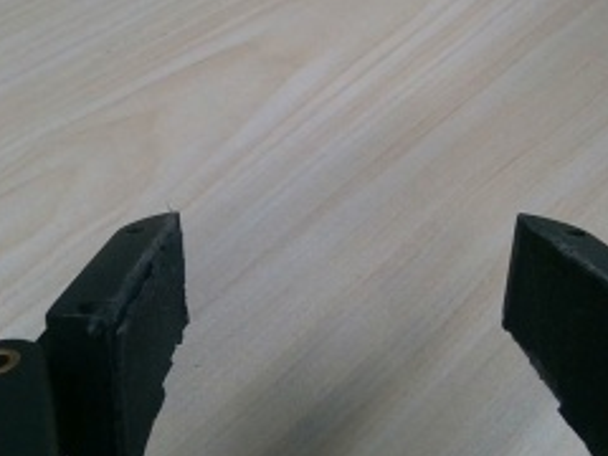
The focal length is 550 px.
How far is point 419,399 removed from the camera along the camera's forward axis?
14.0 centimetres

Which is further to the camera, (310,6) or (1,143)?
(310,6)

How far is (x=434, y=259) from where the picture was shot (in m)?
0.16

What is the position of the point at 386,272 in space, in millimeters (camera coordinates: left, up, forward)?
(-23, -12, 156)

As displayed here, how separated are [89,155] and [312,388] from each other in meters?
0.10

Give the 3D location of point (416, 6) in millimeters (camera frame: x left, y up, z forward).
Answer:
(-42, 83, 205)

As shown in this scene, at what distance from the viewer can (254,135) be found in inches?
6.89

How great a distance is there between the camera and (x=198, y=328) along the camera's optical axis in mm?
146

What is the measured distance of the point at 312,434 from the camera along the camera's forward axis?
135 mm

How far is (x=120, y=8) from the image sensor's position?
19.9cm

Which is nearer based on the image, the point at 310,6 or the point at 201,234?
the point at 201,234

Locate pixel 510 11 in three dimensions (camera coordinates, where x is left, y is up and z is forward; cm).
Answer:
(-7.8, 8.1, 20.5)

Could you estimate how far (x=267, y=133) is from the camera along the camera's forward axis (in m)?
0.18

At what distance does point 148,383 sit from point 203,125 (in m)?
0.11

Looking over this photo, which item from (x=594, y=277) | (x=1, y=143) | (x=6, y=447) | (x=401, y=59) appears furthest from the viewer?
(x=401, y=59)

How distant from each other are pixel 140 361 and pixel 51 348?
0.01 meters

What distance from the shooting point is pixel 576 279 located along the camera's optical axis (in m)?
0.08

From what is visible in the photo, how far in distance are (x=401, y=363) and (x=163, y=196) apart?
0.08 metres

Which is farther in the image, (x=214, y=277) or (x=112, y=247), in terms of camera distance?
(x=214, y=277)

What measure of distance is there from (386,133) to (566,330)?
10.4 centimetres

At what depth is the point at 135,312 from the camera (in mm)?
74

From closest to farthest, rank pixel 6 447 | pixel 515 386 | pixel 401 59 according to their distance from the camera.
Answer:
pixel 6 447, pixel 515 386, pixel 401 59

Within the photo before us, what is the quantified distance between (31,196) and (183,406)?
78 mm
